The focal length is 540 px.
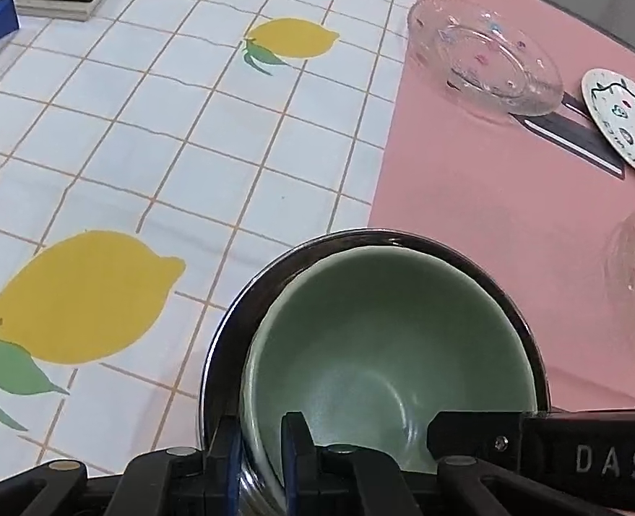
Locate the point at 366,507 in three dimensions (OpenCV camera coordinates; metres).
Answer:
(0.008, 0.039, 0.079)

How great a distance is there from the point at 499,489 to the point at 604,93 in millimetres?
507

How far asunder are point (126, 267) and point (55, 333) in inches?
2.05

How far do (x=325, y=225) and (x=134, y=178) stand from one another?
116 mm

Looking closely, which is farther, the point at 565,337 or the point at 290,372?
the point at 565,337

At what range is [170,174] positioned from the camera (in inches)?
12.17

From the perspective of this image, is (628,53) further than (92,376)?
Yes

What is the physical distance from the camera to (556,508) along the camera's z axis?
0.077 meters

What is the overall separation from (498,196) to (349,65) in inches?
5.81

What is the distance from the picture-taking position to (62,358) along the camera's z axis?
24.3 centimetres

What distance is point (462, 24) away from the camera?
1.500 feet

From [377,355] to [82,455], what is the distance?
0.146 meters

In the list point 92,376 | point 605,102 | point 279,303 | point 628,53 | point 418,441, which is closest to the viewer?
point 279,303

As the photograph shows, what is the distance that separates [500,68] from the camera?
44.1 cm

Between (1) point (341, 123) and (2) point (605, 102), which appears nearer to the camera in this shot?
(1) point (341, 123)

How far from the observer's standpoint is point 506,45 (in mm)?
462

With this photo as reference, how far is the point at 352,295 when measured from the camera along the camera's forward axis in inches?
7.16

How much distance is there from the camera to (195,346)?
0.264m

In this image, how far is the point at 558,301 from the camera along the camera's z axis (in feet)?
1.101

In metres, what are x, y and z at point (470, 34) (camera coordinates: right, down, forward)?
(0.144, -0.206, 0.454)

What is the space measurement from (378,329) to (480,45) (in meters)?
0.363

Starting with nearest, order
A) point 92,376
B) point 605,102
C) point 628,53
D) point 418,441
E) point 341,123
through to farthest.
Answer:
point 418,441 < point 92,376 < point 341,123 < point 605,102 < point 628,53

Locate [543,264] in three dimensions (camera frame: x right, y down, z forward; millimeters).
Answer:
(155, 2, 347)
